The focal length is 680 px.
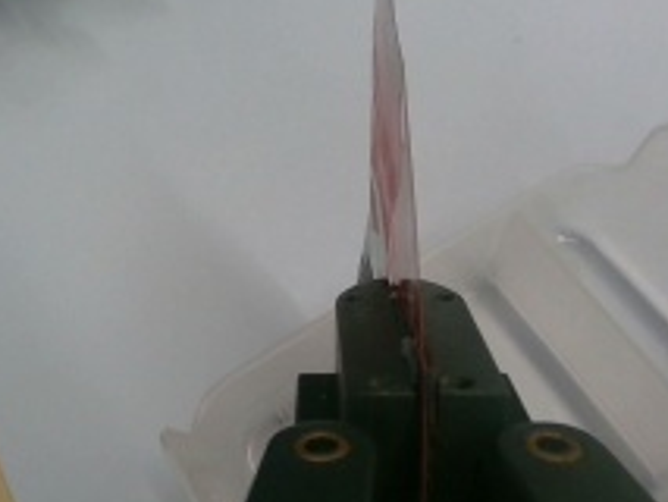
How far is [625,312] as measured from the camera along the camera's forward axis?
1.118ft

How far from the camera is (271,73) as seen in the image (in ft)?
1.413

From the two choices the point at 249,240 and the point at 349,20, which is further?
the point at 349,20

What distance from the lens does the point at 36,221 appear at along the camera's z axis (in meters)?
0.395

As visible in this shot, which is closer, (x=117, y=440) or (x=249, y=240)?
(x=117, y=440)

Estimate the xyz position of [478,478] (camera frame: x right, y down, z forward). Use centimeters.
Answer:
(1.7, 2.6, 7.8)

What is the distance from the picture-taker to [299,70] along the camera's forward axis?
0.430 m

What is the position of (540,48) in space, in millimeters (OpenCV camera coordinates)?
(126, -123, 422)

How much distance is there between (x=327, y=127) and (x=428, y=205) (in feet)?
0.260

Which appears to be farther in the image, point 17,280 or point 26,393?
point 17,280

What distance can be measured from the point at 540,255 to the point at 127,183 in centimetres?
23.7

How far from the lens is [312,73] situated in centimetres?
42.8

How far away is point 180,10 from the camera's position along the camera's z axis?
0.462 meters

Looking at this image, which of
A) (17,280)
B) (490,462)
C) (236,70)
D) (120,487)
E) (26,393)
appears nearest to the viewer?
(490,462)

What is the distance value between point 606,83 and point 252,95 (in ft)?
0.692

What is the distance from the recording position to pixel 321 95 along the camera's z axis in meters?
0.420

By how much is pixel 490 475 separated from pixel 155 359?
0.301m

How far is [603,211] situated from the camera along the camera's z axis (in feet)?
1.203

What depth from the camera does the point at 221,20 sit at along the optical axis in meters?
0.455

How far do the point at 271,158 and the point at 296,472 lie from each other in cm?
34.4

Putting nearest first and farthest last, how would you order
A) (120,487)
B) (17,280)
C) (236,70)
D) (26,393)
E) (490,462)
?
(490,462) → (120,487) → (26,393) → (17,280) → (236,70)

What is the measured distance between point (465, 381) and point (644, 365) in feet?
0.920

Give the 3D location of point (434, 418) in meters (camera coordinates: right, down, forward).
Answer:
(0.012, 0.020, 0.080)
